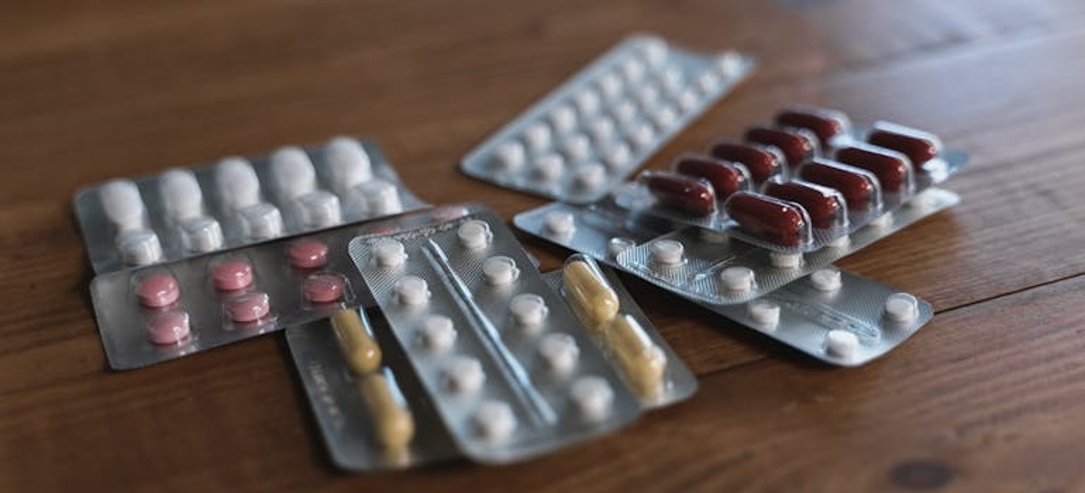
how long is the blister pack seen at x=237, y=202 0.090 m
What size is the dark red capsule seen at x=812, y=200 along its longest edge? 0.022 m
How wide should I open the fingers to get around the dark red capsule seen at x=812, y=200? 0.008 m
